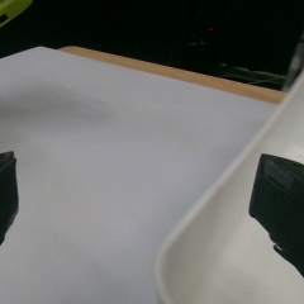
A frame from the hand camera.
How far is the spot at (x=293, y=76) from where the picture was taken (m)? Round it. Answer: 1.60 meters
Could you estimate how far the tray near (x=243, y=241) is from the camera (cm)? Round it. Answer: 22 centimeters
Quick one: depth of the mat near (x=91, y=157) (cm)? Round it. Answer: 30 centimeters
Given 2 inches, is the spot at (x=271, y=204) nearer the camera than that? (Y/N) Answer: N
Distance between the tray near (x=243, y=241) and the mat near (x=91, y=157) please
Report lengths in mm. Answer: 166 millimeters
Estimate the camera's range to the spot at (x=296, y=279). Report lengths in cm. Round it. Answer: 20 centimeters
